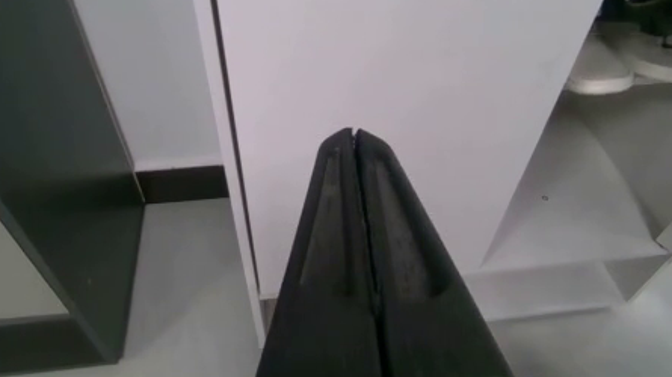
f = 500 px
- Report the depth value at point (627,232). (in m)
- 0.63 metres
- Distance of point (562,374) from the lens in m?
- 0.67 metres
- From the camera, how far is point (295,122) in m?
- 0.37 metres
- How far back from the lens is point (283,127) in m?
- 0.37 metres
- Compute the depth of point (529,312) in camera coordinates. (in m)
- 0.69 metres
